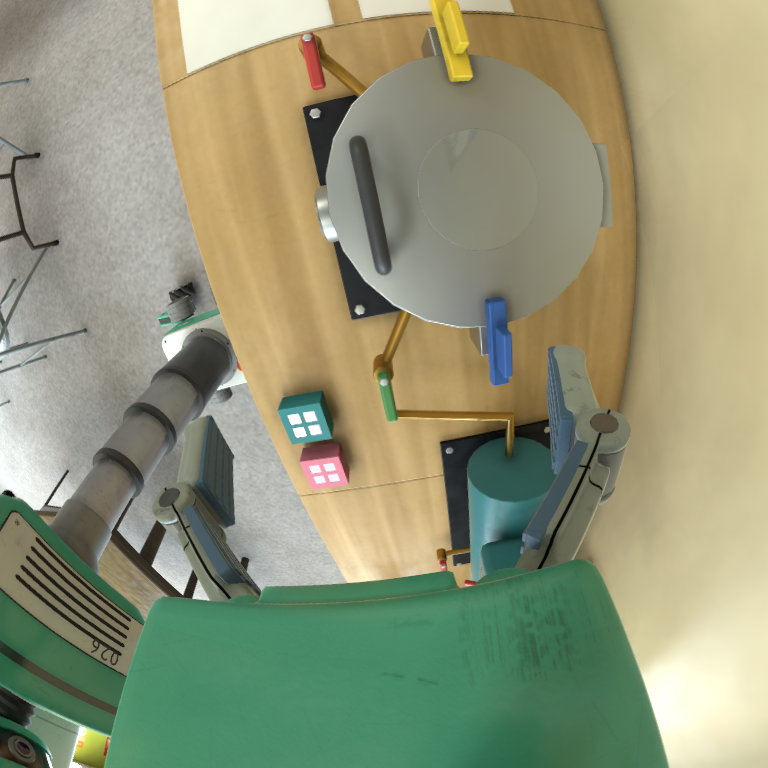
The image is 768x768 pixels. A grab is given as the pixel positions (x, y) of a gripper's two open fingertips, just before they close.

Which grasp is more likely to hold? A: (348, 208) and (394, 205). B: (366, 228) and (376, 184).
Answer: A

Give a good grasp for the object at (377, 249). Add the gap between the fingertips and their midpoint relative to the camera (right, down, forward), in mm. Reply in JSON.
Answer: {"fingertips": [[347, 209], [394, 200]], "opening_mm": 34, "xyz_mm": [-9, -127, 227]}

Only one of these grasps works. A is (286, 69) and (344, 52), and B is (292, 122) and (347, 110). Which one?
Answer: A

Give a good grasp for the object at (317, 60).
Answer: [[299, 73], [334, 64]]

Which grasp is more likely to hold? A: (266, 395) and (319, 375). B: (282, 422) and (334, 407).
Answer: B

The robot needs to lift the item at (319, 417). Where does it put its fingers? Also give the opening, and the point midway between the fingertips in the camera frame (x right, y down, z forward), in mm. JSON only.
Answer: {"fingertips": [[276, 404], [331, 396]], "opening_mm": 87, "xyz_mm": [-118, 24, 506]}

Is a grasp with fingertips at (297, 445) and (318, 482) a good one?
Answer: Yes

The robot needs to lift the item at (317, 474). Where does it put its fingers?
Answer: [[312, 443], [351, 473]]

